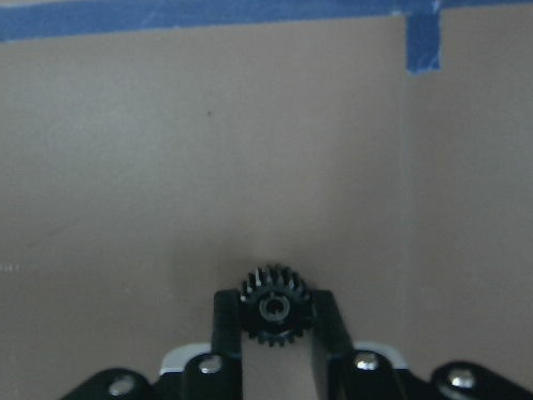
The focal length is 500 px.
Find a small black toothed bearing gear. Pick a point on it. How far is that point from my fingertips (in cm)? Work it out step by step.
Where the fingertips would meet: at (272, 322), depth ≈ 16.0 cm
Small black toothed bearing gear: at (275, 295), depth ≈ 14.8 cm
Ahead = object depth - fingertip depth = 14.8 - 16.0 = -1.2 cm
Right of the fingertips ≈ 0.0 cm
Down from the fingertips ≈ -1.3 cm
Distance = sqrt(ahead^2 + right^2 + down^2) = sqrt((-1.2)^2 + 0.0^2 + (-1.3)^2) = 1.8 cm
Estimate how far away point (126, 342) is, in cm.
15.8
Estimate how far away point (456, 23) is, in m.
0.143
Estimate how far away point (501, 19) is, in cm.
14.3
